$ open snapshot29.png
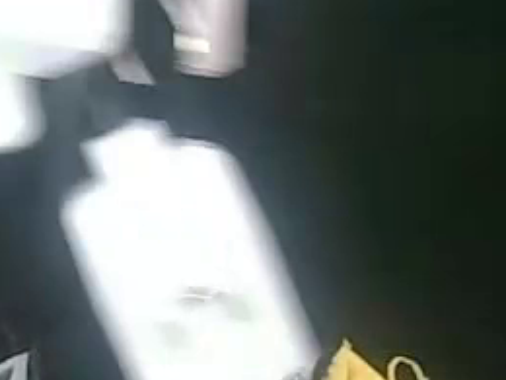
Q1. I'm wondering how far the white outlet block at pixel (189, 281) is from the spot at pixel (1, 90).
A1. 4.7 centimeters.

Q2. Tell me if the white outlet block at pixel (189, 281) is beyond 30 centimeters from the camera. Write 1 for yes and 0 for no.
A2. 0

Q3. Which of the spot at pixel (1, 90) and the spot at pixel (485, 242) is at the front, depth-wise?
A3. The spot at pixel (1, 90).

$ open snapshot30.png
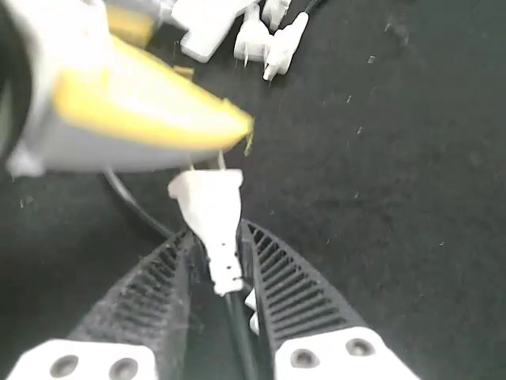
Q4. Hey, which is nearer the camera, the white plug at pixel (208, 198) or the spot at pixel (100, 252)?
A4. The white plug at pixel (208, 198).

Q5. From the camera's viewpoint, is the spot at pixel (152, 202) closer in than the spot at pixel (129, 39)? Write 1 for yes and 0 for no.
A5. 0

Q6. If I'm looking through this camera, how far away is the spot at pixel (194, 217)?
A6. 12.3 centimeters.

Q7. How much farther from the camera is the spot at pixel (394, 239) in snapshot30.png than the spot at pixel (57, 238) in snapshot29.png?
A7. 4.4 centimeters.

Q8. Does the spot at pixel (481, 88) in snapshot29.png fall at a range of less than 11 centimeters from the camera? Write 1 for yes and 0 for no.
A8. 0

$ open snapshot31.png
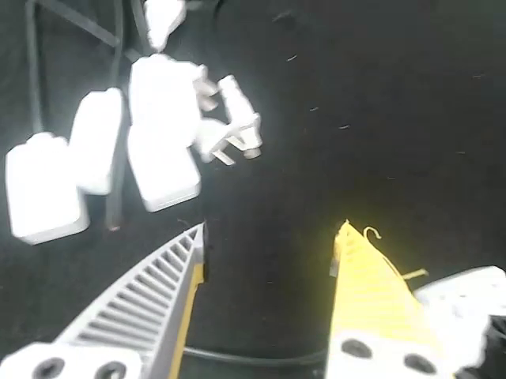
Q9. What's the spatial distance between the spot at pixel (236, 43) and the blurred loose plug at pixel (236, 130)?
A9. 7.9 centimeters.

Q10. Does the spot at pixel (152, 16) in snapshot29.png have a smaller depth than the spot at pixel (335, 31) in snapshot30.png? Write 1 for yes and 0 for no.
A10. 1

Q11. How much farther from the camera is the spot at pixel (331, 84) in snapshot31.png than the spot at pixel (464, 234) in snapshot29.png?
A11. 6.7 centimeters.

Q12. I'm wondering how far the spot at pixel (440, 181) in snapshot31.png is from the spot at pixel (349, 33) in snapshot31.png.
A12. 12.8 centimeters.

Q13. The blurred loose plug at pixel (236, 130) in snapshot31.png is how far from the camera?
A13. 21.3 centimeters.

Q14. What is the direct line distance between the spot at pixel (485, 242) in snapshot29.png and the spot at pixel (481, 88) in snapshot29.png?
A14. 3.1 centimeters.

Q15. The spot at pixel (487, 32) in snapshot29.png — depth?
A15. 18.3 centimeters.

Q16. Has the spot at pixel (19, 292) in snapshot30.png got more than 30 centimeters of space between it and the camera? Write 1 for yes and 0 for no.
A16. 0

